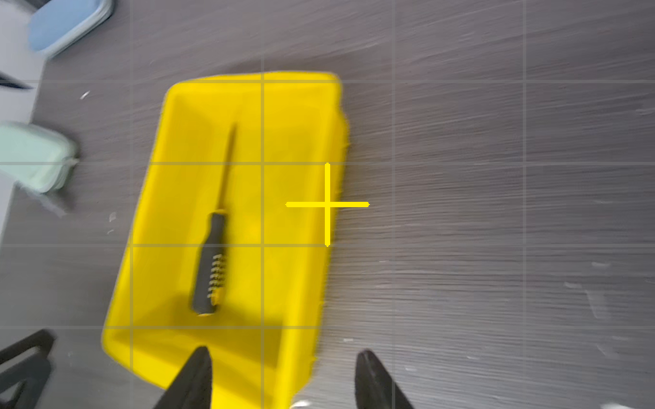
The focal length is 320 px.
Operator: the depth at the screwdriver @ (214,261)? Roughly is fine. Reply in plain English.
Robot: The screwdriver @ (214,261) sits 0.30 metres from the camera.
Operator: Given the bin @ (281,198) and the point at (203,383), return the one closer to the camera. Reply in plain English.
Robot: Comparing the bin @ (281,198) with the point at (203,383), the nearer to the camera is the point at (203,383).
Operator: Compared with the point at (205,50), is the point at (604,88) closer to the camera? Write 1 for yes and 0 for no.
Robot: 1
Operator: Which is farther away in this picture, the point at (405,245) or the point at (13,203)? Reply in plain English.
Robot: Of the point at (405,245) and the point at (13,203), the more remote from the camera is the point at (13,203).
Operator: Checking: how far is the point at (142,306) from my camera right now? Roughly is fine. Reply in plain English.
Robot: Seen from the camera, the point at (142,306) lies at a depth of 0.29 metres.
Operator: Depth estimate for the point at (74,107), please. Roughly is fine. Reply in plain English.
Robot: Looking through the camera, the point at (74,107) is about 0.48 metres away.
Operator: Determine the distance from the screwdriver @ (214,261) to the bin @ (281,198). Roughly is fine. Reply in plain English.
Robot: A straight line from the screwdriver @ (214,261) to the bin @ (281,198) would be 0.09 metres long.
